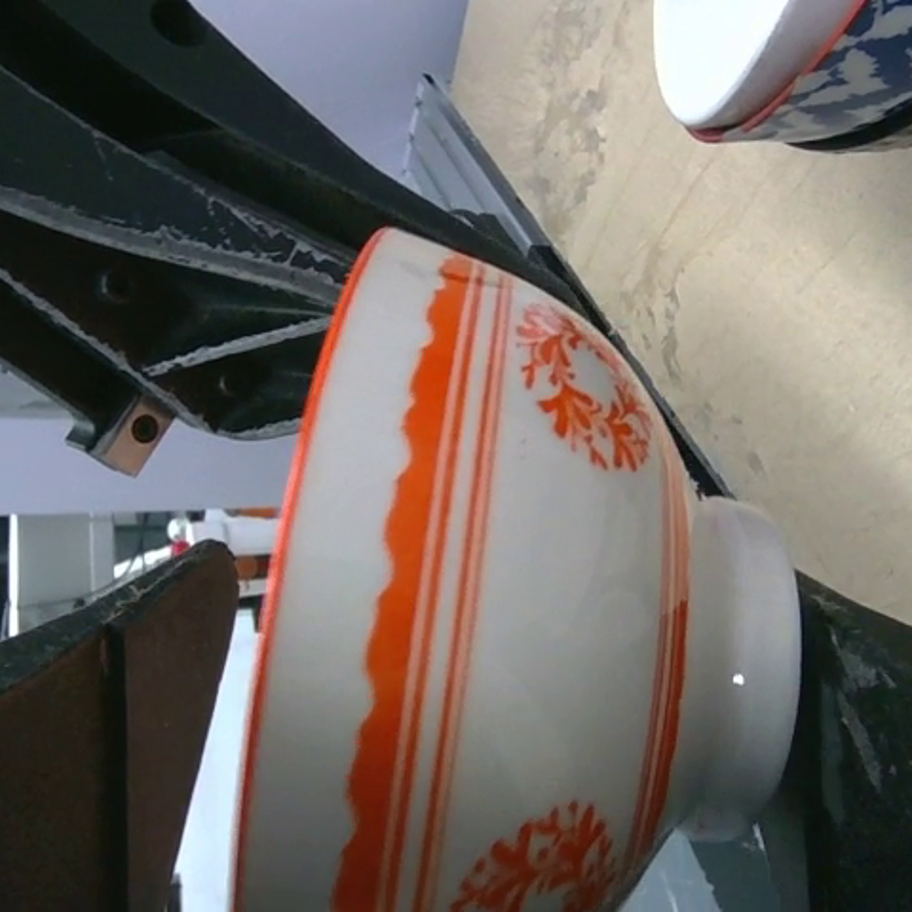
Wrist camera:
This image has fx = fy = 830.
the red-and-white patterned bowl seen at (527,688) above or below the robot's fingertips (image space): below
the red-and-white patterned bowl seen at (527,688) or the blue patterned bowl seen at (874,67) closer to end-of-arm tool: the red-and-white patterned bowl
